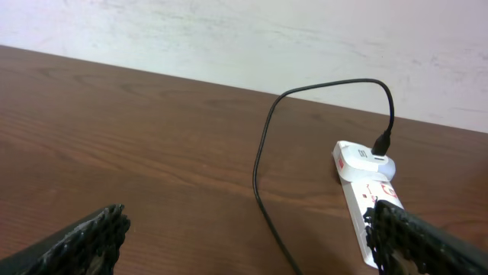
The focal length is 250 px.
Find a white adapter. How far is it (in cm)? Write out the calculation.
Position in the image: (364, 169)
Edges: (348, 207), (395, 193)
Span in the image = √((395 − 348)² + (207 − 193)²) = 49 px
True span ≈ 6.1 cm
Depth = focal length × true span / span in the image = 250 × 6.1 / 49 = 31.1 cm
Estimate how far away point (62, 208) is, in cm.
26.9
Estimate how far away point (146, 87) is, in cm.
54.8
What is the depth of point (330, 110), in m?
0.547
